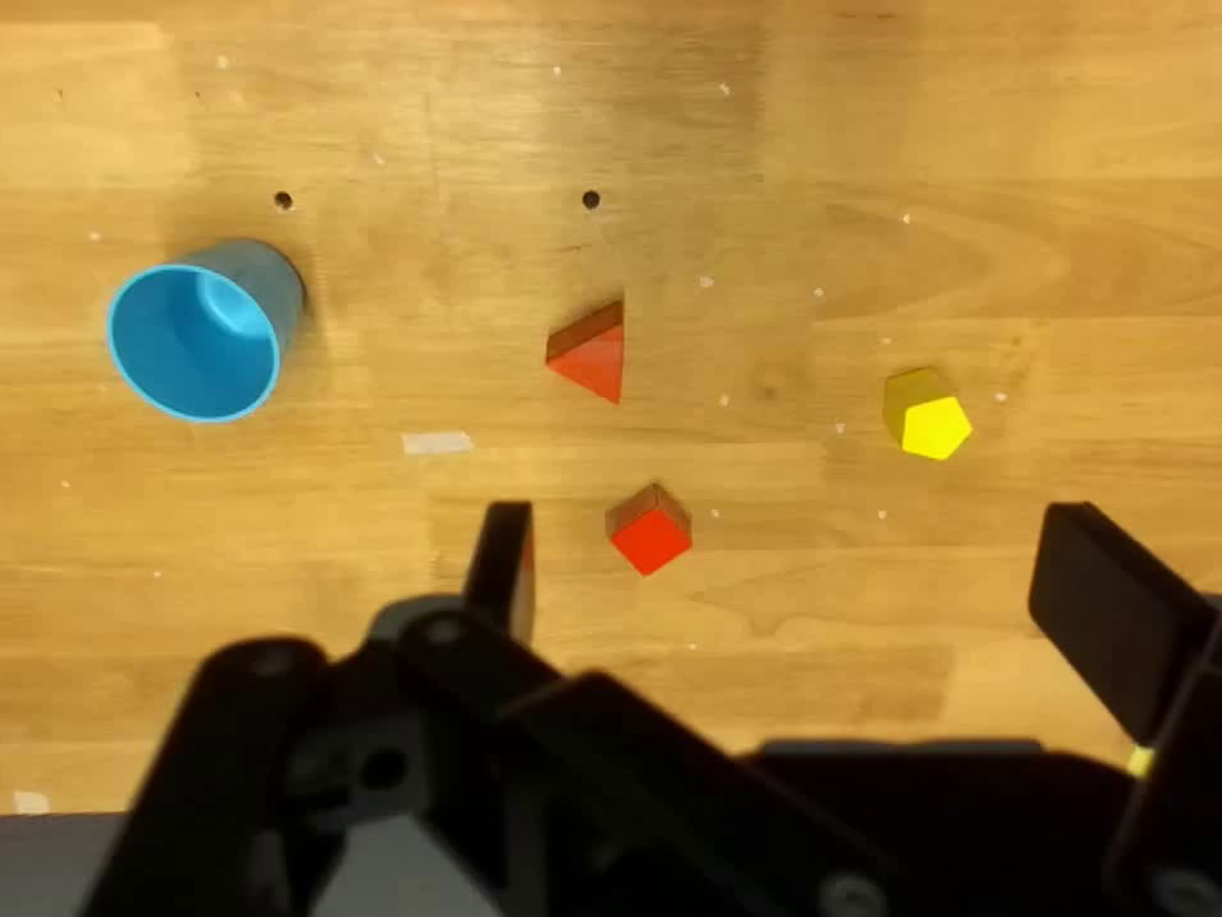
the yellow block at (924, 415) real width (cm) ... 4.0
the red squarish block at (648, 524) real width (cm) ... 4.7
the cup at (206, 310) distance from the red squarish block at (648, 524) (cm) ... 28.4
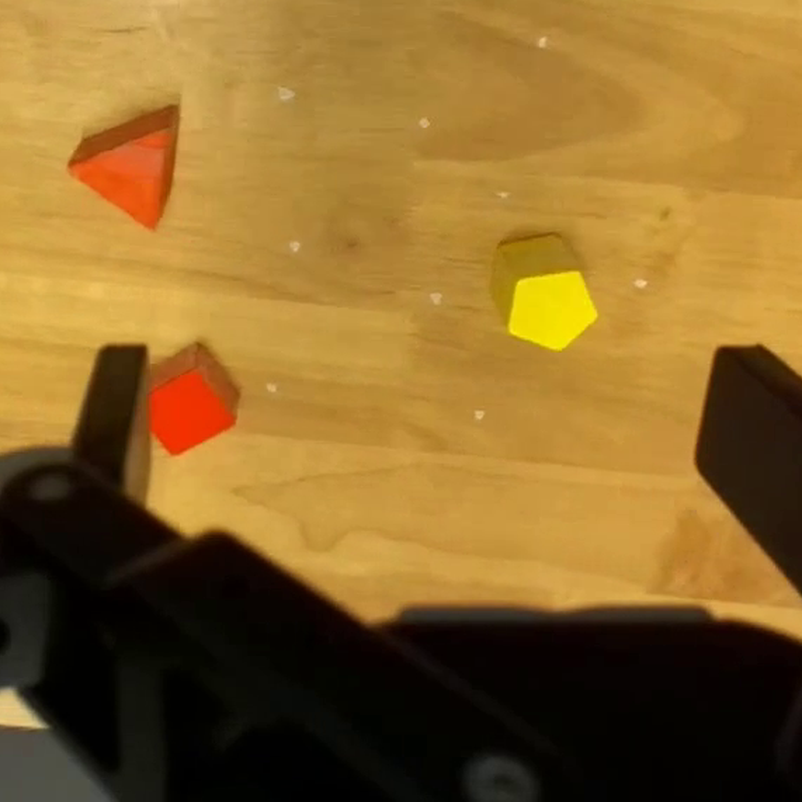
the red squarish block at (194, 396) distance from the yellow block at (537, 280) (cm) ... 17.3
